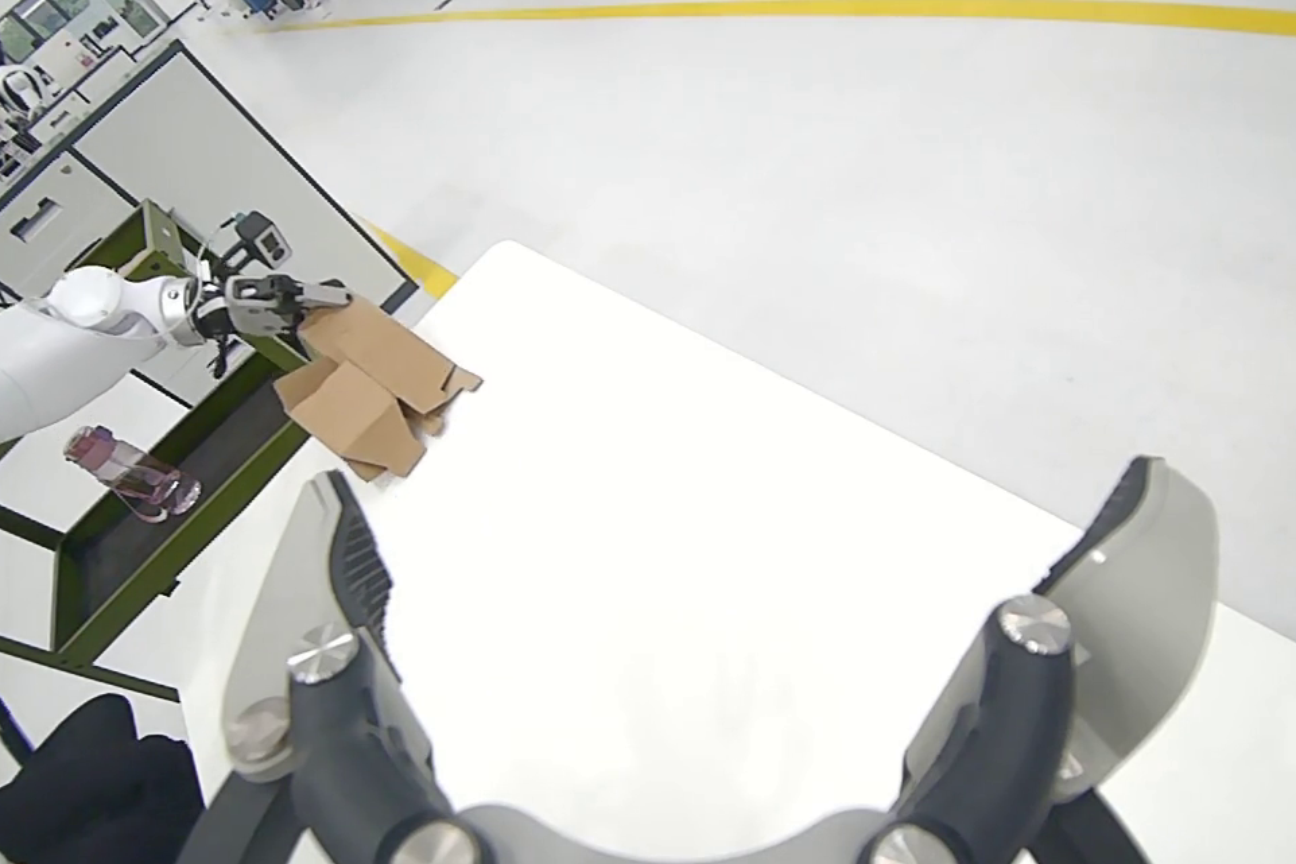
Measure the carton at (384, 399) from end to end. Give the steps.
Physical size ≈ 17.9 cm
Edge pixels: (299, 333), (431, 436)
Size in the image = √((431 - 299)² + (436 - 333)²) = 167 px
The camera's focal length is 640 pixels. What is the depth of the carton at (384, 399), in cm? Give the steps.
Distance from the camera = focal length × physical size / size in the image = 640 × 17.9 / 167 = 68.6 cm
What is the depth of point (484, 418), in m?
0.635
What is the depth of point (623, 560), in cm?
48.8
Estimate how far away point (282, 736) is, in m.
0.074
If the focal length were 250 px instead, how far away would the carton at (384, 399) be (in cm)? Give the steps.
Distance from the camera = focal length × physical size / size in the image = 250 × 17.9 / 167 = 26.8 cm
